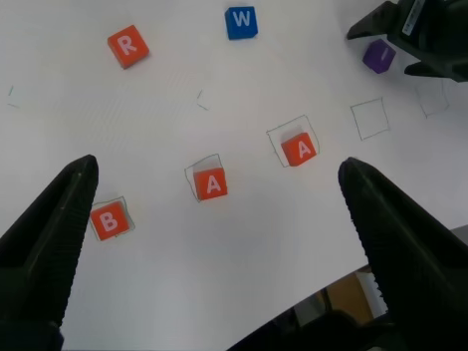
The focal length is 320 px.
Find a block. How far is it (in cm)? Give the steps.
Pixel: (127, 44)
Edge pixels: (119, 32), (137, 61)
Size in pixels = sqrt((137 - 119)^2 + (61 - 32)^2) = 34 px
Real size: about 3.1 cm
Depth = focal length * real size / size in pixels = 320 * 3.1 / 34 = 29.2 cm
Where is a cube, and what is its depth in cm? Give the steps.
Pixel: (379, 54)
Edge pixels: (368, 51), (391, 62)
Size in pixels = sqrt((391 - 368)^2 + (62 - 51)^2) = 25 px
Real size: about 3.2 cm
Depth = focal length * real size / size in pixels = 320 * 3.2 / 25 = 41.0 cm
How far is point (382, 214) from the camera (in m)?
0.096
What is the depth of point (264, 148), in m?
0.371
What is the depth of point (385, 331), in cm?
43.3
